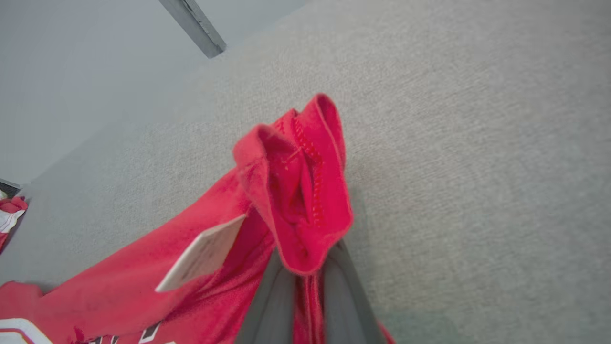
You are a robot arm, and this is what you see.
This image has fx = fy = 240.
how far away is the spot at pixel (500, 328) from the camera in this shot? 9.8cm
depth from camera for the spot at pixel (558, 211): 10.3cm
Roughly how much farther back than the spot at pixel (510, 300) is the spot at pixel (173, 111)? 18.5cm
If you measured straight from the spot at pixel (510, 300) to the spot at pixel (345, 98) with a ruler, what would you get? 15.6cm
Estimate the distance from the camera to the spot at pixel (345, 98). 18.1cm
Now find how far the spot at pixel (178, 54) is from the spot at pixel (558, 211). 76.7cm
